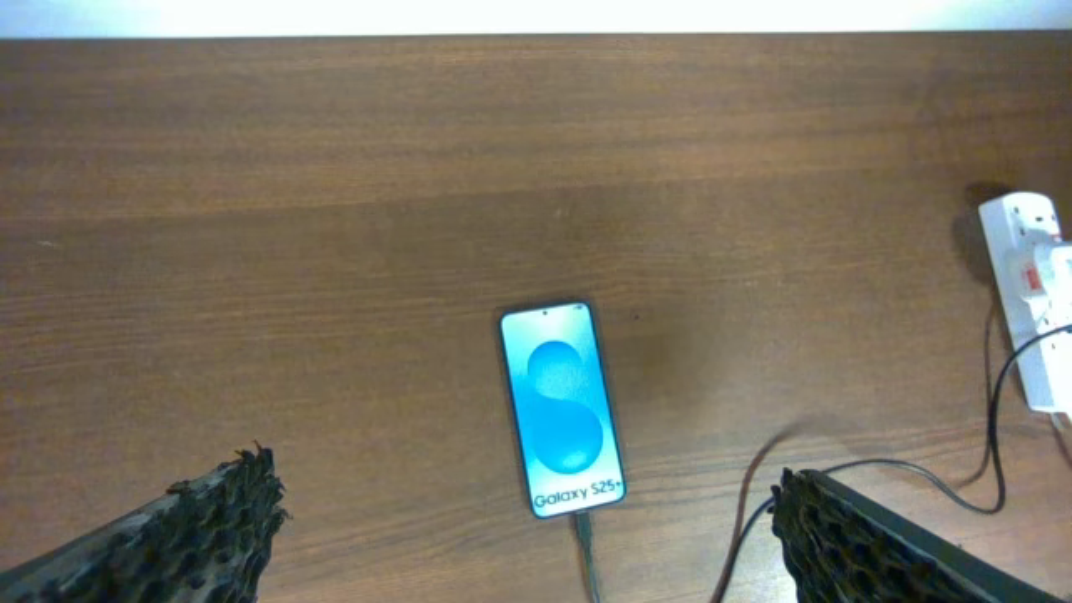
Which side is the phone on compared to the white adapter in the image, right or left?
left
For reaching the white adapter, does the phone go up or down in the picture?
up
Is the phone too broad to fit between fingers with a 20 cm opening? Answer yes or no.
no
